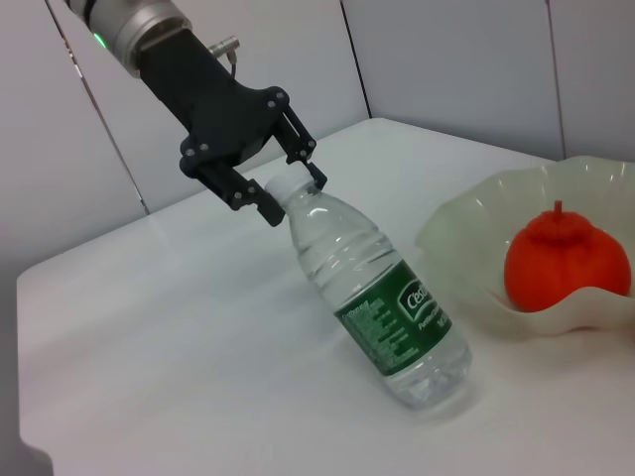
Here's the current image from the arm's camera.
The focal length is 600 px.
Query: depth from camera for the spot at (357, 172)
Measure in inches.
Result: 32 in.
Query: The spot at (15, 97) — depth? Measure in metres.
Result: 0.77 m.
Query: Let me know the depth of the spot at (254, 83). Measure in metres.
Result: 0.92 m.
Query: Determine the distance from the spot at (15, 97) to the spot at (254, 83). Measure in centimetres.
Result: 33 cm.
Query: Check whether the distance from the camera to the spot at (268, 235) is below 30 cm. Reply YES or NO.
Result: NO.
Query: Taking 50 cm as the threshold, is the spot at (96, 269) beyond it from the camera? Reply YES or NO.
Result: YES.
